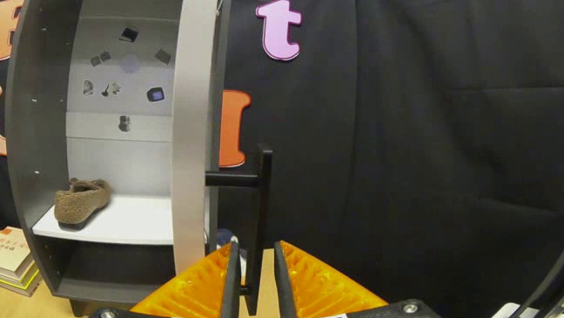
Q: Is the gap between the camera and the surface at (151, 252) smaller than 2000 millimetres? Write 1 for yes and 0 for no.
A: 1
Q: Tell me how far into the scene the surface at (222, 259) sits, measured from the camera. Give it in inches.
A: 5.3
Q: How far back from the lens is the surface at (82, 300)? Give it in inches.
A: 15.8
